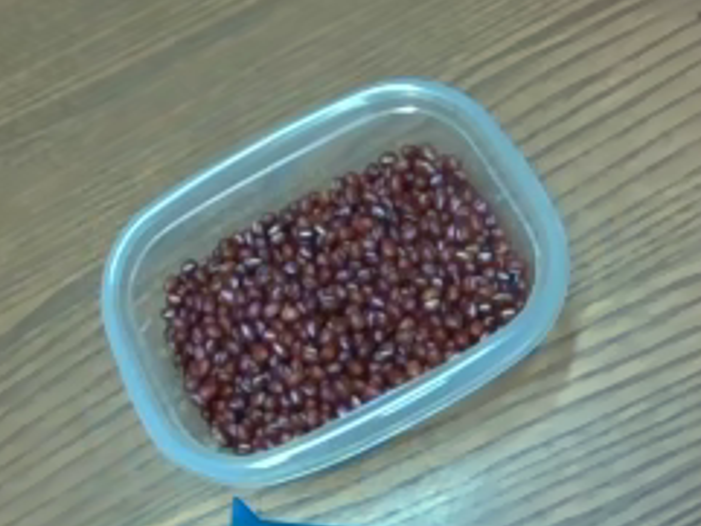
Does the bowl near (x=394, y=114) have a width larger than 0.1 metres?
Yes
How far is the bowl near (x=394, y=114) from me, looking through this camera?
0.354 metres
